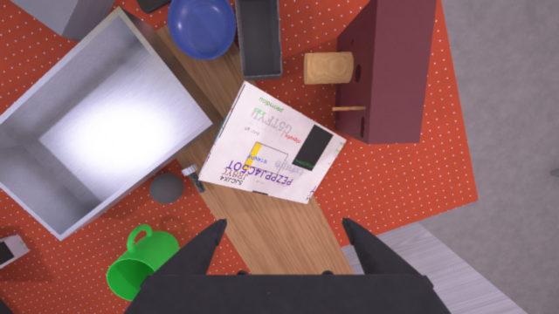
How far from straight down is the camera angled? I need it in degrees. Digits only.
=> 14
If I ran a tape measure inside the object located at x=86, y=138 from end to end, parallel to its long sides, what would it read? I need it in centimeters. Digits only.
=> 32
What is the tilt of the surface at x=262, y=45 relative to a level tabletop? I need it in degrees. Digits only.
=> 0
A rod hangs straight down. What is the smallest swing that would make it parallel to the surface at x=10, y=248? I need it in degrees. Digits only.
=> 0
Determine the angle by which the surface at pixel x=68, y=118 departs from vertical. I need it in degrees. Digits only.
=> 90
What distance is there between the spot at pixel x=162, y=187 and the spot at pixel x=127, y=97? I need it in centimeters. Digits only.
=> 17
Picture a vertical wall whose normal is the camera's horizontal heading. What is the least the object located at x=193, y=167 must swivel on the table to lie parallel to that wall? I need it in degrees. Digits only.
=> 65
